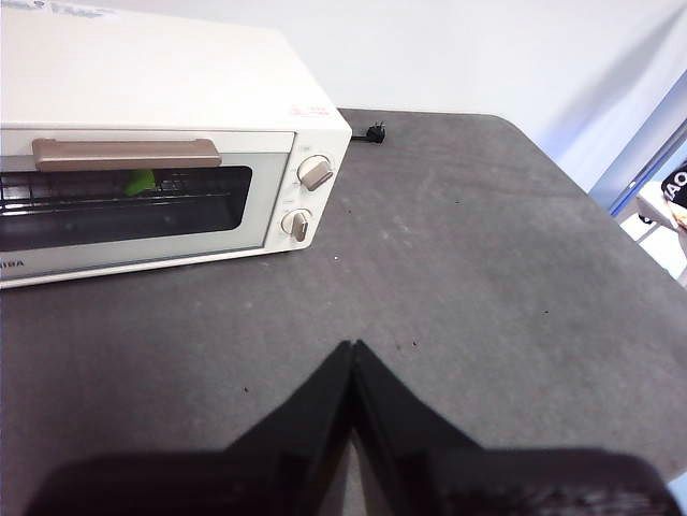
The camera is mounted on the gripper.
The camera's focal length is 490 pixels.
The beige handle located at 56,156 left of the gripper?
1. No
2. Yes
2
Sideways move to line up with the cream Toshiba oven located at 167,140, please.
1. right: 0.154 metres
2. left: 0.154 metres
2
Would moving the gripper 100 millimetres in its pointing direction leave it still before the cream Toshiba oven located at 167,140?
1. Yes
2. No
1
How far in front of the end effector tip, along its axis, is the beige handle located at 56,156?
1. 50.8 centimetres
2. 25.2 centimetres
2
